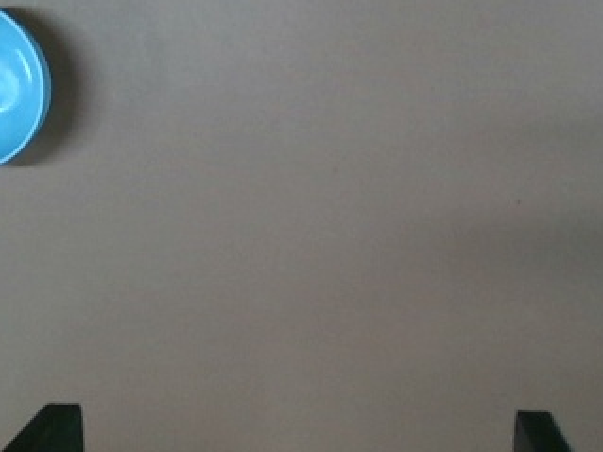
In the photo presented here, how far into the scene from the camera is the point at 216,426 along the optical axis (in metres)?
0.683

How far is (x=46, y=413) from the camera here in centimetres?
15.4

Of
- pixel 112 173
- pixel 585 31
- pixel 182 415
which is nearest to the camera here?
pixel 585 31

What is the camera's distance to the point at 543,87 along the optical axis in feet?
1.938

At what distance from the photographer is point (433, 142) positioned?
0.609m

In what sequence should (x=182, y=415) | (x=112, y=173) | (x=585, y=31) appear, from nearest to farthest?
(x=585, y=31), (x=112, y=173), (x=182, y=415)

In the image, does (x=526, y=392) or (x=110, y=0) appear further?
(x=526, y=392)

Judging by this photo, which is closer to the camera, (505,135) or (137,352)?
(505,135)

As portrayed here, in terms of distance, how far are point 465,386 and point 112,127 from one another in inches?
15.04

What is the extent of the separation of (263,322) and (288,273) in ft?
0.165

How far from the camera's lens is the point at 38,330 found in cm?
67.9

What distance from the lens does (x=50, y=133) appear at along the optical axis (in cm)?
63.8

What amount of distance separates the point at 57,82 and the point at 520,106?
1.285 ft

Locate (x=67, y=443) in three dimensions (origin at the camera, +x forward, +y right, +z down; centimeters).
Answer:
(15.1, -4.6, 4.3)

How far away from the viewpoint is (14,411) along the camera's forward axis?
69.9 centimetres

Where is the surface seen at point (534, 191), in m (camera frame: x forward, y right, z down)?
(0.610, 0.197, -0.029)

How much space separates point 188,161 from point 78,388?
234 mm

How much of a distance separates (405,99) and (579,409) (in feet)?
1.034

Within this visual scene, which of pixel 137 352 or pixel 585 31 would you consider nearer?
pixel 585 31

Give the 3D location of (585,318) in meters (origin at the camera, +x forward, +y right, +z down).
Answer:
(0.630, 0.247, 0.080)

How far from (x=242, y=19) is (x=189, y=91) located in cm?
7.5

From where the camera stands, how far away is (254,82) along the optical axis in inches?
24.09

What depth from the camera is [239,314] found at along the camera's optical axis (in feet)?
2.160
